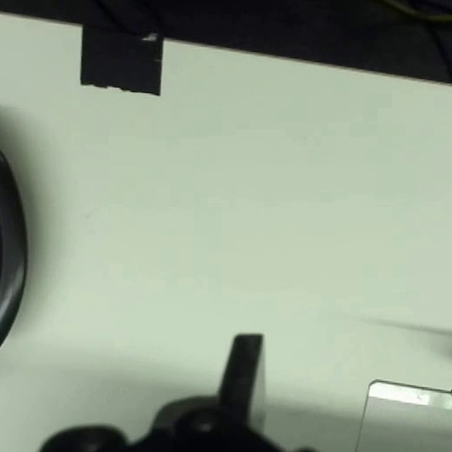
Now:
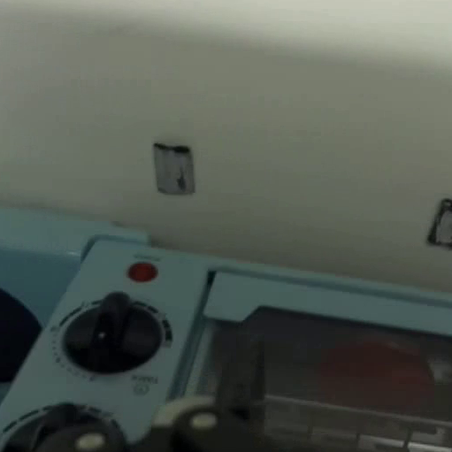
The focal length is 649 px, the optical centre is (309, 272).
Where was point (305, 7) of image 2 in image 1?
[403, 407]
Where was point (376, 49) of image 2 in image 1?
[441, 429]
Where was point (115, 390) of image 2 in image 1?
out of view
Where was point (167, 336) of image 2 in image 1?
out of view
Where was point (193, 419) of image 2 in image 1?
on the gripper
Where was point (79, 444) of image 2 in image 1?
on the gripper
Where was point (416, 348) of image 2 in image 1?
out of view
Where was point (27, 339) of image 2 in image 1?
out of view
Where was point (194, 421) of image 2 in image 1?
on the gripper
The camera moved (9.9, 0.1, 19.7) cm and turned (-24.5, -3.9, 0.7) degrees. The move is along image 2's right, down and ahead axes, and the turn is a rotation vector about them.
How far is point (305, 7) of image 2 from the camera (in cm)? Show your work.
In image 1: (403, 407)
Lens distortion: small
With the camera's turn undone = (403, 407) rotated by (24.5, 3.9, -0.7) degrees = (450, 123)
Parallax in x = 450 - 305 = 145 px
Pixels from centre = 450 - 309 = 141 px
Depth = (focal length × move right - pixels from centre × move ahead) / parallax = (649 × 9.9 - 141 × 19.7) / 145 = (6425.1 - 2777.7) / 145 = 3647.4 / 145 = 25.2 cm
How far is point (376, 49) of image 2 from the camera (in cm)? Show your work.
In image 1: (441, 429)
Lens distortion: small
With the camera's turn undone = (441, 429) rotated by (24.5, 3.9, -0.7) degrees = (487, 145)
Parallax in x = 487 - 376 = 111 px
Pixels from centre = 487 - 309 = 178 px
Depth = (focal length × move right - pixels from centre × move ahead) / parallax = (649 × 9.9 - 178 × 19.7) / 111 = (6425.1 - 3506.6) / 111 = 2918.5 / 111 = 26.3 cm
